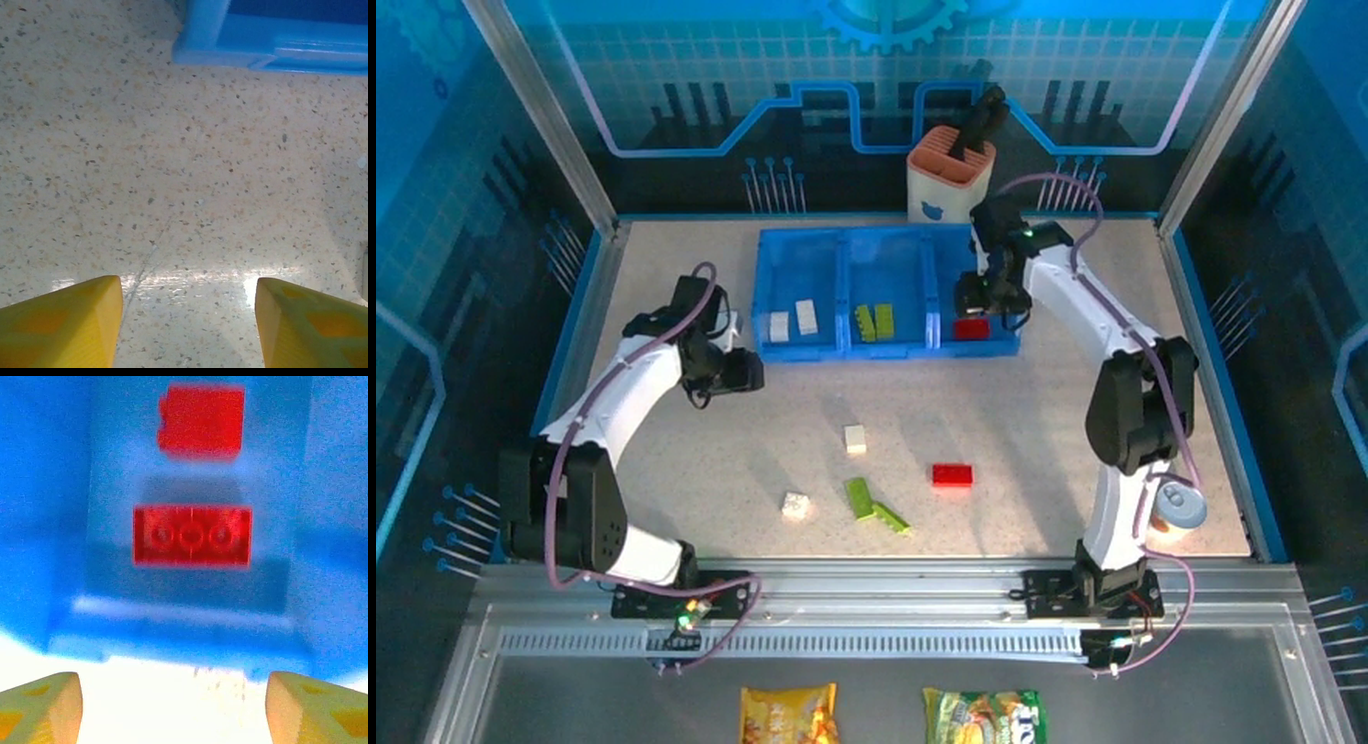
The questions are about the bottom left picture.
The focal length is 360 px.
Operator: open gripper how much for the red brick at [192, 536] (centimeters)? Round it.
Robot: about 3 centimetres
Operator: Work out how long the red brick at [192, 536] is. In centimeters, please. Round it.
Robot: about 6 centimetres
